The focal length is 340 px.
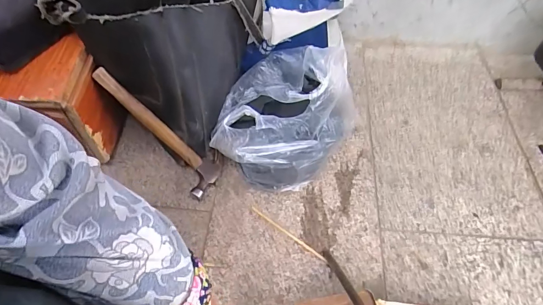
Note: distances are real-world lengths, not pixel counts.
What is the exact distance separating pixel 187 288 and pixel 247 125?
396 mm

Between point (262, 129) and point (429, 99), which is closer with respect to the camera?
point (262, 129)

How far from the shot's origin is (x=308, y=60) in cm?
58.9

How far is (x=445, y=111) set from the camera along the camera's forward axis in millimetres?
758

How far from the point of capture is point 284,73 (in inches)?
27.60

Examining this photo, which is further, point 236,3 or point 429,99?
point 429,99

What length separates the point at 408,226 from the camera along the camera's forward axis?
60.3 centimetres

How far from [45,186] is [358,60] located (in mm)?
797

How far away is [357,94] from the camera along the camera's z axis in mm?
793

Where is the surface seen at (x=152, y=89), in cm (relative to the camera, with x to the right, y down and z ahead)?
(-21.0, -11.1, 60.9)

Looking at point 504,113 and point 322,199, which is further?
point 504,113

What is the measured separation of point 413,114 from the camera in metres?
0.76

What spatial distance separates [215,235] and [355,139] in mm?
349

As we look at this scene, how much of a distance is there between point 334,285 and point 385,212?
0.16m

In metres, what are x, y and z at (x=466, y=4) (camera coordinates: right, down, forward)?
(0.446, -0.338, 0.787)

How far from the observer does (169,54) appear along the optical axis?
1.834 feet

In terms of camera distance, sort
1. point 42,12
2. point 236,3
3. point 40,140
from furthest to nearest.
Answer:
point 236,3 → point 42,12 → point 40,140

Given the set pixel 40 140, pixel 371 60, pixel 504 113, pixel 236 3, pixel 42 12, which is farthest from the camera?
pixel 371 60

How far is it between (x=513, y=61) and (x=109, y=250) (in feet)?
3.21

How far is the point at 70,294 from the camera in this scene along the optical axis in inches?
9.41

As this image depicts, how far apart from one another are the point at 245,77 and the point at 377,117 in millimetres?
303

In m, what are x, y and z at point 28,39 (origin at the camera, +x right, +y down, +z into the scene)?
(-0.395, -0.185, 0.561)

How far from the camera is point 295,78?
27.30 inches
